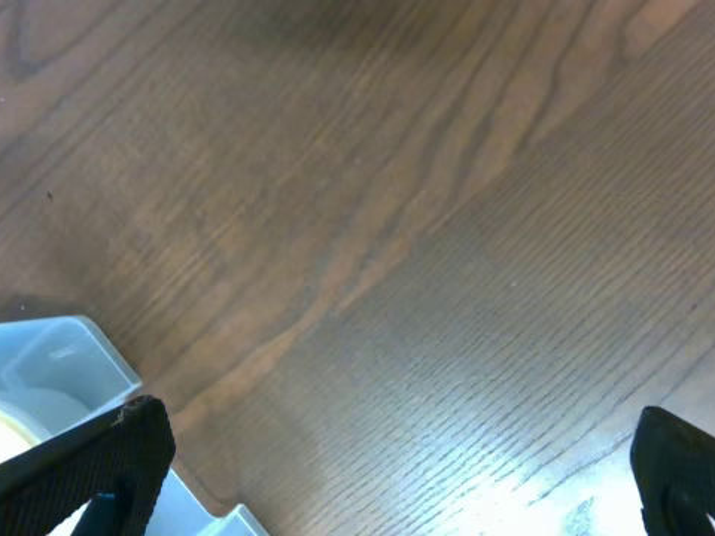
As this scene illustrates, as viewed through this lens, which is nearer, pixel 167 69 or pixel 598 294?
pixel 598 294

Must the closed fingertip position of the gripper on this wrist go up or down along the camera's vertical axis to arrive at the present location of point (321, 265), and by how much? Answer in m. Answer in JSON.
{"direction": "up", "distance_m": 0.036}

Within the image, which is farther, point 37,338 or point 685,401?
point 37,338

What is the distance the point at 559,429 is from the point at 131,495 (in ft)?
0.82

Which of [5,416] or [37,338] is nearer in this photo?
[5,416]

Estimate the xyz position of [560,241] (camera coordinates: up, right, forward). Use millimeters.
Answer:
(15, 116, 266)

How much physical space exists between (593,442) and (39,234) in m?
0.38

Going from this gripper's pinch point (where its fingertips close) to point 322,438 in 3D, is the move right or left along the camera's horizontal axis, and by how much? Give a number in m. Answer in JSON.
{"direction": "left", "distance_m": 0.029}

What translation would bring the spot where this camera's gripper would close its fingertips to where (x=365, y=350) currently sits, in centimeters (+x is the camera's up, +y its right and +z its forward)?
(-1.6, -0.2, 20.2)

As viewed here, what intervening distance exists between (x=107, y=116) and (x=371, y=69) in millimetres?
172

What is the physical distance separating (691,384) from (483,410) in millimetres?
118

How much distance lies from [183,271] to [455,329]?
0.573 ft

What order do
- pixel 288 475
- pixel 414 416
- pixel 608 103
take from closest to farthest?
pixel 608 103 < pixel 414 416 < pixel 288 475

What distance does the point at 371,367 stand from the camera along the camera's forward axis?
0.973 ft

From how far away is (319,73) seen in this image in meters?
0.29

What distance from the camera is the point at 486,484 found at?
0.946 feet

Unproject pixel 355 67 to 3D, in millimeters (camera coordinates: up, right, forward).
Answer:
(117, -1, 281)

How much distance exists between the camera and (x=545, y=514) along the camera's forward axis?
0.28 metres

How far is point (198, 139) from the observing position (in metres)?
0.31

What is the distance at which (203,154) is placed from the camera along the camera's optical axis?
0.31m

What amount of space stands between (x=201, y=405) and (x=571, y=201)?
26.2cm

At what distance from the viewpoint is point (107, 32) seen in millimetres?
312

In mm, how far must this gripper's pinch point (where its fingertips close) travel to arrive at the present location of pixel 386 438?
217

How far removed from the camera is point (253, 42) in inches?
11.52

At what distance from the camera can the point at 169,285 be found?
320 mm

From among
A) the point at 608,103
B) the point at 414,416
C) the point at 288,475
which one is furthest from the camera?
the point at 288,475

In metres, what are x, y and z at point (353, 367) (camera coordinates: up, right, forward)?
(-0.061, -0.002, 0.299)
